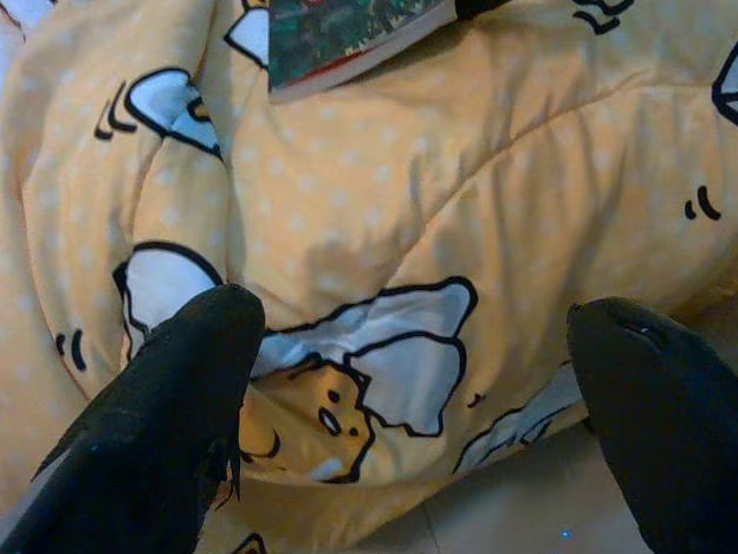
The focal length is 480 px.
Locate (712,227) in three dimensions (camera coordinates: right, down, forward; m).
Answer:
(0.230, -0.033, 0.321)

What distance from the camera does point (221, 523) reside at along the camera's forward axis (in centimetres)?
40.9

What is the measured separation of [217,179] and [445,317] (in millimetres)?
174

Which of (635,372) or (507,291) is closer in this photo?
(635,372)

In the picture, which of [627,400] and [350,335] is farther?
[350,335]

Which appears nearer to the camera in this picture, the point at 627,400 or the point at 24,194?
the point at 627,400

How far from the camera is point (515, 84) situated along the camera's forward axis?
0.304 metres

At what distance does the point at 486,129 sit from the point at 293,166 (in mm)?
125

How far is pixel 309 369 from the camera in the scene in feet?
1.103

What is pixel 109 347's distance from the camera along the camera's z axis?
1.018 feet

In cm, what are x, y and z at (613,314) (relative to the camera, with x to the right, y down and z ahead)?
(4.4, 0.7, 8.7)

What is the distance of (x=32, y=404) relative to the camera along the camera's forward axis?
310mm

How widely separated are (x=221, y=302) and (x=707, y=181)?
0.336 meters

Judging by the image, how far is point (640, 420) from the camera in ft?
0.252

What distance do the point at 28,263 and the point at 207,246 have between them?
0.398 feet

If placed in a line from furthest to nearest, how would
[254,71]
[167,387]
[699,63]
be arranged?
1. [254,71]
2. [699,63]
3. [167,387]

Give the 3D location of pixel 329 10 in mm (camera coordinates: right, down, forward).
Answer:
(-30, -203, 367)

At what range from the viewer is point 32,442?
1.039 feet

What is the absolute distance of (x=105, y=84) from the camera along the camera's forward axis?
1.072 ft

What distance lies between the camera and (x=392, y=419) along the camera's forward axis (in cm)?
36.8

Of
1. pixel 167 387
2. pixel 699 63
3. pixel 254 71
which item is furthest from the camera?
pixel 254 71

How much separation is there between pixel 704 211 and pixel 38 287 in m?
0.432

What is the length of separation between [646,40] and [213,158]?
0.933 feet
